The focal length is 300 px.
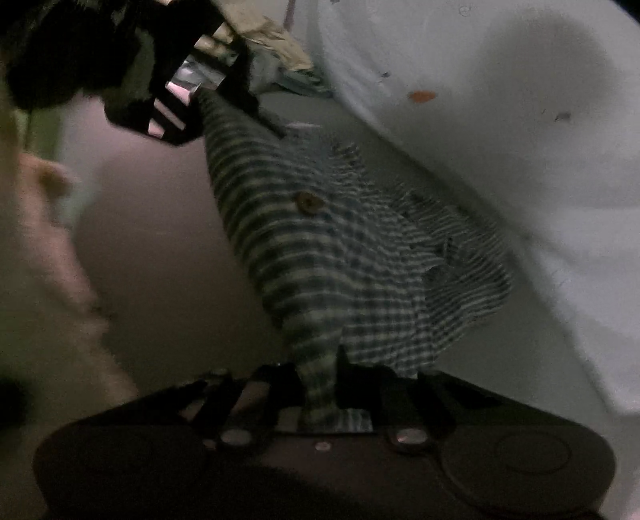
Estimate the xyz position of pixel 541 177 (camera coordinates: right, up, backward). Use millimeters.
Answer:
(359, 166, -382)

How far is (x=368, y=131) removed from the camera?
57.9 centimetres

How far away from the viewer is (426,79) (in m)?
0.468

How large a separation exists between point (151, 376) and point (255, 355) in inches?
3.45

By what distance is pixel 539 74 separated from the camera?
0.300 metres

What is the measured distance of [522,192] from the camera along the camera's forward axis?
0.427m

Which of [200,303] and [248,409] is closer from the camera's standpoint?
[248,409]

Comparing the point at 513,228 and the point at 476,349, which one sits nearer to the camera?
the point at 476,349

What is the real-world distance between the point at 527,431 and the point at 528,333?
0.435 metres

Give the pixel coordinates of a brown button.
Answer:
(308,201)

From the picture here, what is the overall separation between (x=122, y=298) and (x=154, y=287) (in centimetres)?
3.2

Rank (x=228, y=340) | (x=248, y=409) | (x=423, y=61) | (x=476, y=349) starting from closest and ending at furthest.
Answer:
(x=248, y=409)
(x=228, y=340)
(x=476, y=349)
(x=423, y=61)

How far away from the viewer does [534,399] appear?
1.033ft

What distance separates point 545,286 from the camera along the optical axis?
0.445m

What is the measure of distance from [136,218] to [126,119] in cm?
13.2

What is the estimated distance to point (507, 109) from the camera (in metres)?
0.376

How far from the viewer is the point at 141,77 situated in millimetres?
133

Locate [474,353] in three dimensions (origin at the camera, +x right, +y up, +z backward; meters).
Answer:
(0.178, -0.092, -0.317)
